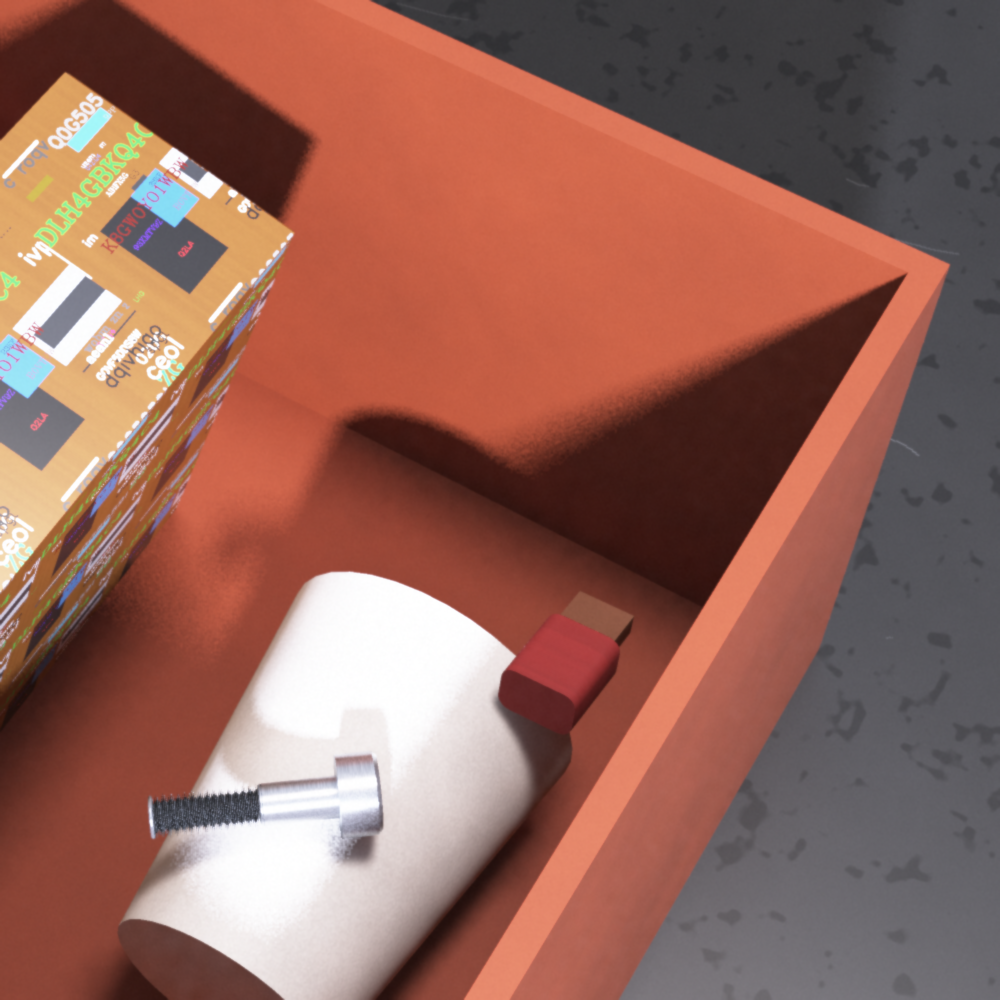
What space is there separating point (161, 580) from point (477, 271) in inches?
5.25

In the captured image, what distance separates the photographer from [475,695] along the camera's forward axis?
0.552 meters

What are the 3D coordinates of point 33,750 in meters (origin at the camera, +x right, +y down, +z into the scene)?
(-0.124, 0.067, 0.620)

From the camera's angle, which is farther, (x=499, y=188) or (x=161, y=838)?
(x=161, y=838)

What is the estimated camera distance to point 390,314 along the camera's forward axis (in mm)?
627

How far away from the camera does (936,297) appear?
517 mm

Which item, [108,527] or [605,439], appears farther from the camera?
[605,439]

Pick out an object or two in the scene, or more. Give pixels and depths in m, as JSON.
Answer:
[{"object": "plug", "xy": [566, 664], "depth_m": 0.546}]

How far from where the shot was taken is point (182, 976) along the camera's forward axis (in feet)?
1.794

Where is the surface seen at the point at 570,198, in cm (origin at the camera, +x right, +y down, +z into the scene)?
(1.7, -7.1, 55.1)

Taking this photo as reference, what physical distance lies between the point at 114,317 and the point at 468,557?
0.180 m

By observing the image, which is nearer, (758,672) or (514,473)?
(758,672)

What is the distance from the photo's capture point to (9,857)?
1.977ft

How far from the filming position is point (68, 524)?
1.636ft

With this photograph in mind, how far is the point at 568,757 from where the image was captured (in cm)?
58.0

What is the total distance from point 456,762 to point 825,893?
0.404 ft

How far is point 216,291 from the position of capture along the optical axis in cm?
51.6

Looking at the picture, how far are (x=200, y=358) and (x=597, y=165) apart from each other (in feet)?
0.333
